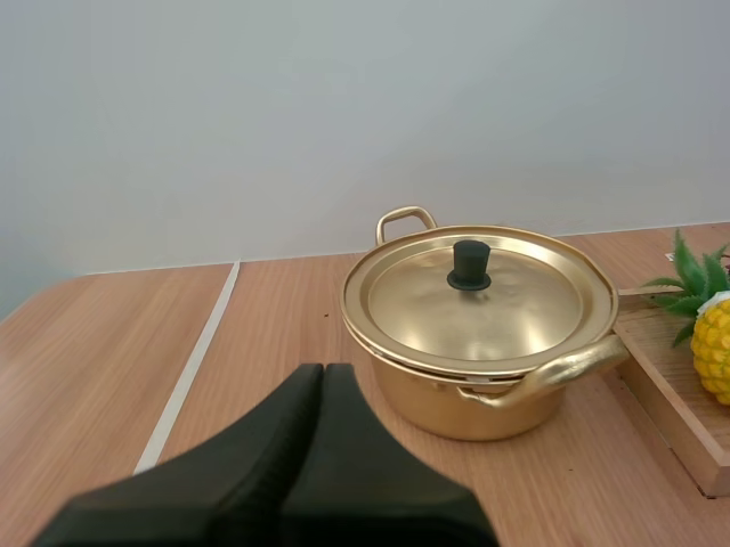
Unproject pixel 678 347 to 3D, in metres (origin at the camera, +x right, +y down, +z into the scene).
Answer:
(0.218, 0.057, 0.313)

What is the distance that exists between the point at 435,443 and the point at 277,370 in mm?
134

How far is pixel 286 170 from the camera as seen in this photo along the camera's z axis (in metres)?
0.45

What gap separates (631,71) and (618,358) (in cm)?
33.3

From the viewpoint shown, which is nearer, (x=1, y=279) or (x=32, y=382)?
(x=32, y=382)

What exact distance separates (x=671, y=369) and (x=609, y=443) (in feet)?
0.26

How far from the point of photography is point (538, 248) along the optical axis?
316 millimetres

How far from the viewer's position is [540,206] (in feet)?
1.56

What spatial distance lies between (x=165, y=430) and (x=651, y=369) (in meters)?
0.32

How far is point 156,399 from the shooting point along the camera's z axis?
323mm

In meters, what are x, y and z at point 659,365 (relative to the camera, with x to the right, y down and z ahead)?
(0.196, 0.067, 0.299)

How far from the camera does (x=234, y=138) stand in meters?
0.43

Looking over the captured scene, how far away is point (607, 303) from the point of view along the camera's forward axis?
0.840 feet

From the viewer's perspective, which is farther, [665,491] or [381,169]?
[381,169]

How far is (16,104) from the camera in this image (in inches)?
16.13

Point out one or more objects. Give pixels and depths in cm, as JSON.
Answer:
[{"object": "gold pot", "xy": [479, 331], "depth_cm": 24.3}, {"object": "yellow toy pineapple", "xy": [713, 335], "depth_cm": 25.3}, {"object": "black knob", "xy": [468, 266], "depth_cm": 26.8}]

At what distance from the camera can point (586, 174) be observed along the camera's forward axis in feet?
1.51

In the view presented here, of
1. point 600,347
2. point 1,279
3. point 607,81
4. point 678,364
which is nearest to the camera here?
point 600,347
